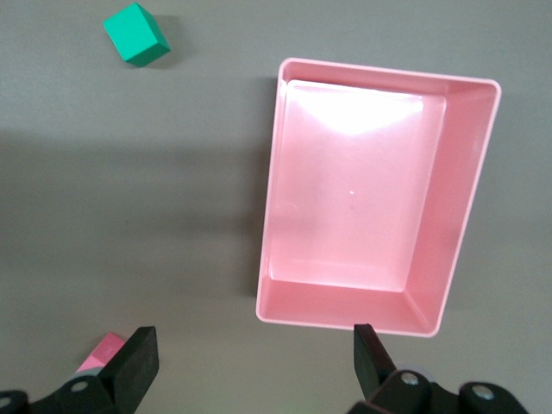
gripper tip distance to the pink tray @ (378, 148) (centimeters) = 37.1
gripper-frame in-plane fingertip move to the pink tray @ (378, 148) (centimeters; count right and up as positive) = [+15.5, +10.8]
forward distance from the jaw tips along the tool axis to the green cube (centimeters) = 25.5
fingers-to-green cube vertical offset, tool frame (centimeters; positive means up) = +24.2
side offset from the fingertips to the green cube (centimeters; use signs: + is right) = -15.7
